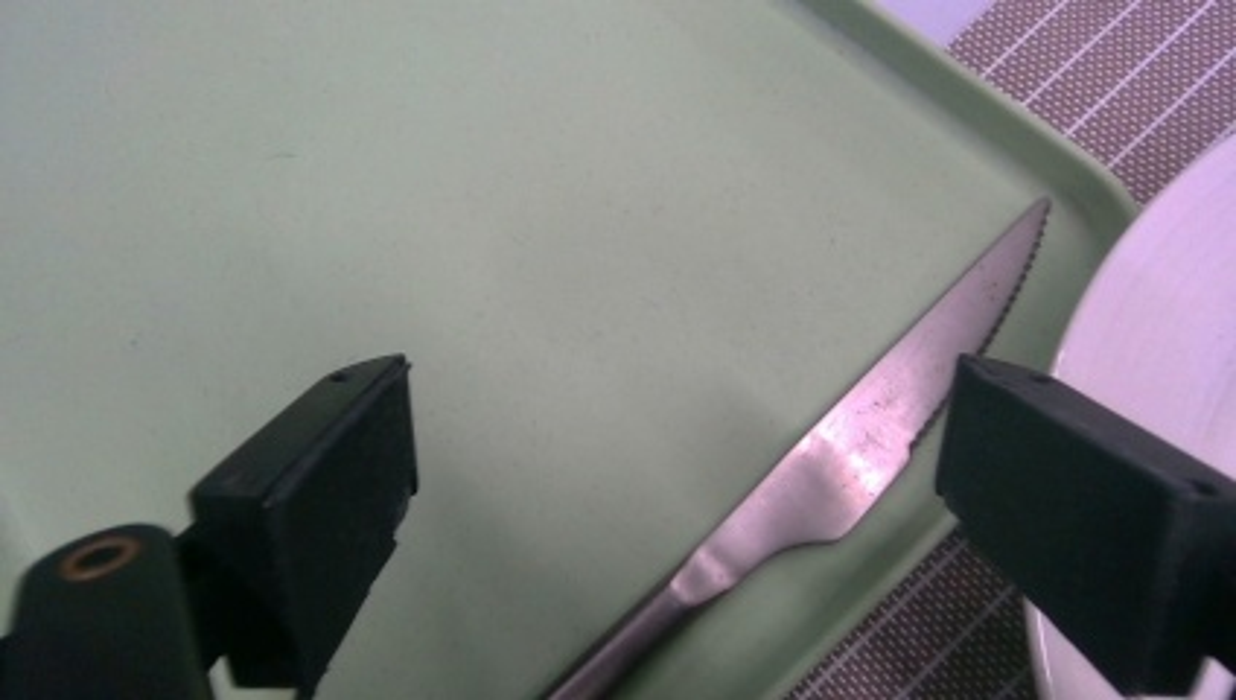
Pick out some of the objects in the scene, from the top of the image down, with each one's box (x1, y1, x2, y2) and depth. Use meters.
- green tray: [0, 0, 1134, 700]; 0.166 m
- brown woven placemat: [790, 0, 1236, 700]; 0.158 m
- white plate: [1029, 137, 1236, 700]; 0.115 m
- silver serrated knife: [545, 198, 1049, 700]; 0.145 m

